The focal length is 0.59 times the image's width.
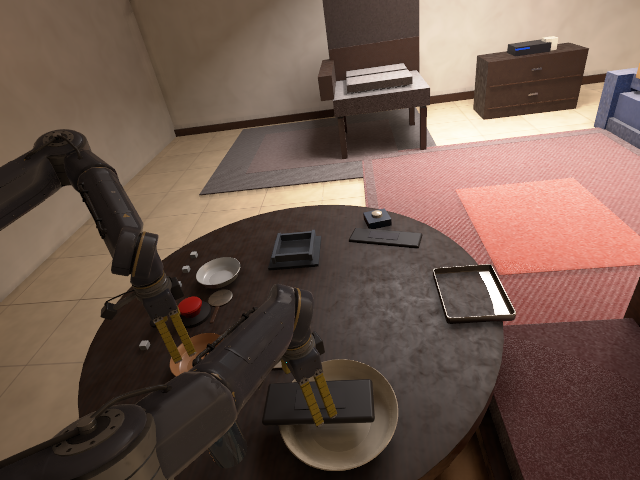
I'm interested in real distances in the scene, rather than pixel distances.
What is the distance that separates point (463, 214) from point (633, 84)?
2.193 m

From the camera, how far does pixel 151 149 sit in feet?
16.452

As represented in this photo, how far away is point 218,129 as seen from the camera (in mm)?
5621

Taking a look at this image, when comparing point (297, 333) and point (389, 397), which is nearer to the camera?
point (297, 333)

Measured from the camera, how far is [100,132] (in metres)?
4.055

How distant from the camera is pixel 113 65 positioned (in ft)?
14.356

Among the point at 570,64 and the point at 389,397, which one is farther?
the point at 570,64

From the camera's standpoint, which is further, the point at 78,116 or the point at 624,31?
the point at 624,31

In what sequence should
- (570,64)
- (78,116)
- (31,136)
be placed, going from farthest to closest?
1. (570,64)
2. (78,116)
3. (31,136)

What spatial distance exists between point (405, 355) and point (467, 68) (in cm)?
504.9

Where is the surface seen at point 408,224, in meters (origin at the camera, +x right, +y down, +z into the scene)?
(0.340, -0.060, 1.493)

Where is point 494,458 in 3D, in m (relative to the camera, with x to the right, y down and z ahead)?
(0.423, 0.529, 0.941)

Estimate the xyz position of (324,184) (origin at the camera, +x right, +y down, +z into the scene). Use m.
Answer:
(0.042, -0.524, 3.663)

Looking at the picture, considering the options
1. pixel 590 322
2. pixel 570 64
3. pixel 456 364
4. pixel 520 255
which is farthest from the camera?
pixel 570 64

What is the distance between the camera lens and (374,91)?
3.728 meters

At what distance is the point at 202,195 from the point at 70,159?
3.114 metres

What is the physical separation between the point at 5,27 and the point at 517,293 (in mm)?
4156

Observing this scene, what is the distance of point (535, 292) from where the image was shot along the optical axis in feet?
6.924

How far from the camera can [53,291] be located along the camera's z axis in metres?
2.826

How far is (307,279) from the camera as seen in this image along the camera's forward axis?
1303mm

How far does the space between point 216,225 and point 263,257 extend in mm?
1979

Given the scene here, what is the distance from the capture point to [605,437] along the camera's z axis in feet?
2.854

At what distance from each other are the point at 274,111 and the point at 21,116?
3048 mm
